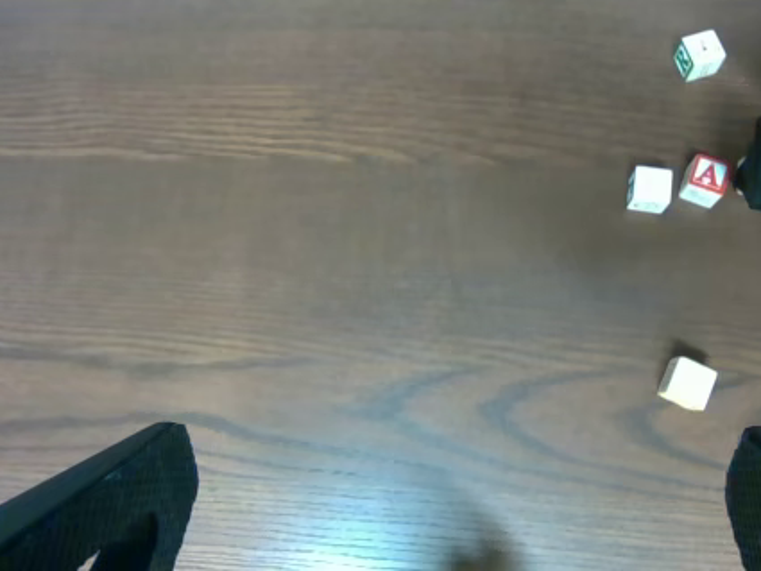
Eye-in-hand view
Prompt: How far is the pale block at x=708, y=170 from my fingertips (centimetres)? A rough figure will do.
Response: 45 cm

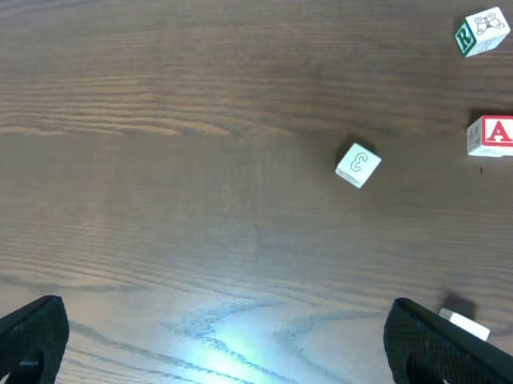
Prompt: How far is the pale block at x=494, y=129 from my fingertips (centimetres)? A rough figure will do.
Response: 34 cm

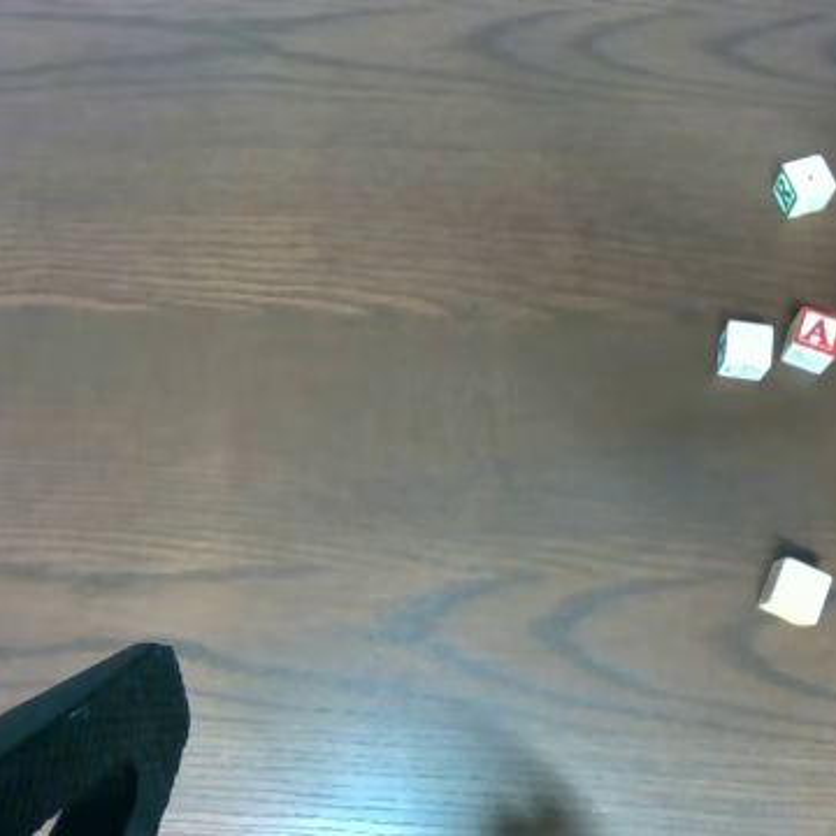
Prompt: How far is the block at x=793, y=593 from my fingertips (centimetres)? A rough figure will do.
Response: 40 cm

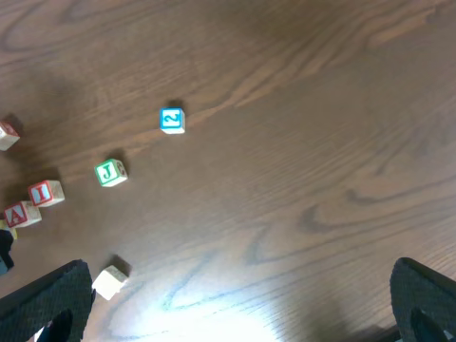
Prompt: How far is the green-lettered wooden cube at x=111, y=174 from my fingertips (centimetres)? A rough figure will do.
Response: 38 cm

